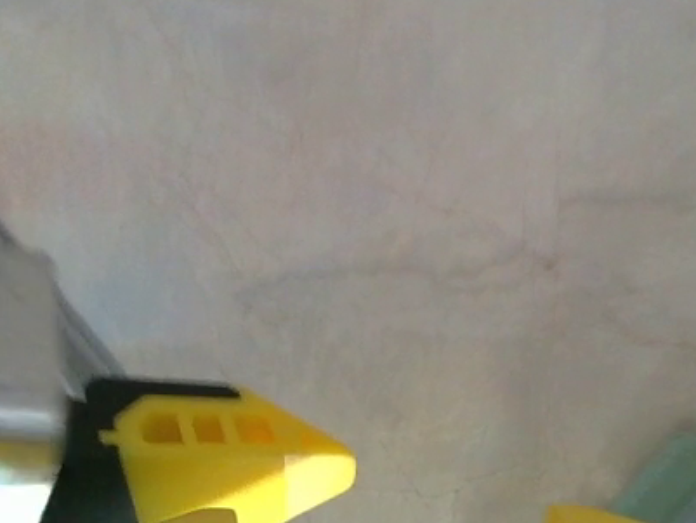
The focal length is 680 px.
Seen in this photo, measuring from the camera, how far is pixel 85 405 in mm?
160

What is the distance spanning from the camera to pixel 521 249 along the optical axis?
0.629 ft

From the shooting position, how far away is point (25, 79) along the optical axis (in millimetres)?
353

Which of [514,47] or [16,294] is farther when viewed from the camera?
[514,47]

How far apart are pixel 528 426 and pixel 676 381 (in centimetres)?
4.3

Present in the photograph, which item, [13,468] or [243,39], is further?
[243,39]

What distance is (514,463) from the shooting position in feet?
0.641

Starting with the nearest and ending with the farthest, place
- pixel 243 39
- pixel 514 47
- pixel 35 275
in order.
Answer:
pixel 35 275, pixel 514 47, pixel 243 39

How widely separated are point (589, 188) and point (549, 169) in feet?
0.041

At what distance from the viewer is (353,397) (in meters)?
0.231

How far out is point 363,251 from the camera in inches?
8.90

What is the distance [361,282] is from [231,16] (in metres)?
0.114

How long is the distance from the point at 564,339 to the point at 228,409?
0.093m

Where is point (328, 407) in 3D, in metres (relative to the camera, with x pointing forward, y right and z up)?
(0.238, -0.006, -0.051)

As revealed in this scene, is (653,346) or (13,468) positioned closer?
(13,468)

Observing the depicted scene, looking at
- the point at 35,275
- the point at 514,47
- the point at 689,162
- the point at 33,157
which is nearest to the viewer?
the point at 35,275

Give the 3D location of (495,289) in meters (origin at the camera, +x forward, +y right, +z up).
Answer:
(0.197, 0.043, -0.008)

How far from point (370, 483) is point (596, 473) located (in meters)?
0.079

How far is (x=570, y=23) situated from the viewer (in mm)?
181

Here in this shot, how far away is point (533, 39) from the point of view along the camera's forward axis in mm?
188

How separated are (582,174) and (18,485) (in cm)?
14.8

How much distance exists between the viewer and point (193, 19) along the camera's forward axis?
273 millimetres

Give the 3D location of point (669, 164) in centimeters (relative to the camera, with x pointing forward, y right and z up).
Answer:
(16.7, 8.0, 2.4)
